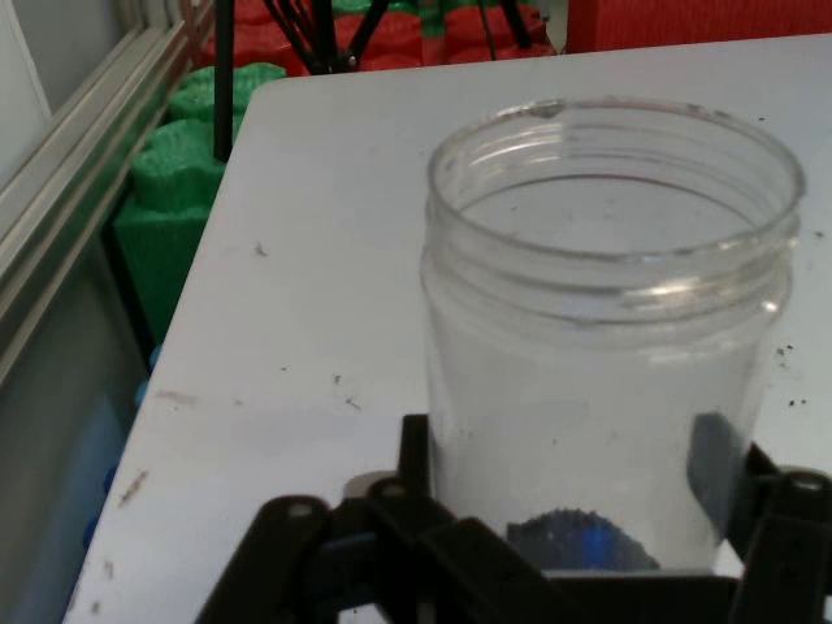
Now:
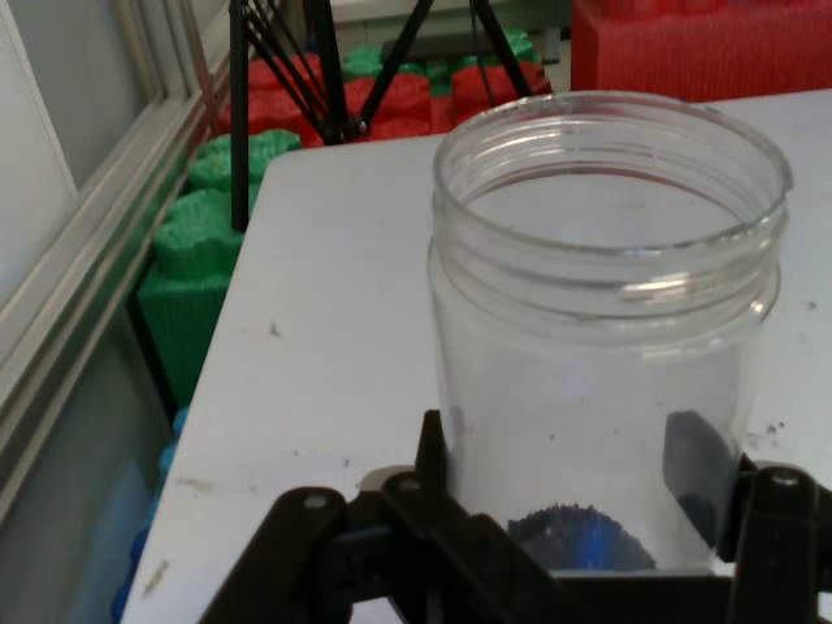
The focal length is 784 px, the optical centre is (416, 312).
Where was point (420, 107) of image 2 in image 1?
[411, 44]
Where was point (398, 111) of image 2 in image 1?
[388, 47]
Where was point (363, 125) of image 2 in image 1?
[352, 59]
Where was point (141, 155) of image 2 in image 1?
[119, 81]
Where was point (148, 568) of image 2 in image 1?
[124, 480]
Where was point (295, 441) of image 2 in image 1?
[280, 360]
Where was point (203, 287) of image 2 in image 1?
[183, 218]
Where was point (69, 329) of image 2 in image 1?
[42, 250]
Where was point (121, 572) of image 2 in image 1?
[94, 510]
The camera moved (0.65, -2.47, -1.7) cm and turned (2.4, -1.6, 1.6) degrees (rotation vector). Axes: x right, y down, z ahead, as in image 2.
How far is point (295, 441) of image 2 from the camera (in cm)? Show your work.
Same point in image 1: (280, 360)
Lens distortion: small
Without the rotation = (280, 360) rotated by (-2.4, 1.6, -1.6) degrees = (304, 396)
Parallax in y = 396 - 441 = -45 px
Pixels from centre = 396 - 312 = 84 px
Depth = (focal length · move down - pixels from centre · move ahead) / parallax = (784 · (-2.47) - 84 · (-1.7)) / (-45) = (-1936.48 - (-142.8)) / (-45) = -1793.68 / (-45) = 39.9 cm
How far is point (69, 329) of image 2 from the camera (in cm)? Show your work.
Same point in image 1: (42, 250)
Lens distortion: small
Without the rotation = (42, 250) rotated by (-2.4, 1.6, -1.6) degrees = (68, 294)
Parallax in y = 294 - 329 = -35 px
Pixels from centre = 294 - 312 = -18 px
Depth = (focal length · move down - pixels from centre · move ahead) / parallax = (784 · (-2.47) - (-18) · (-1.7)) / (-35) = (-1936.48 - 30.6) / (-35) = -1967.08 / (-35) = 56.2 cm
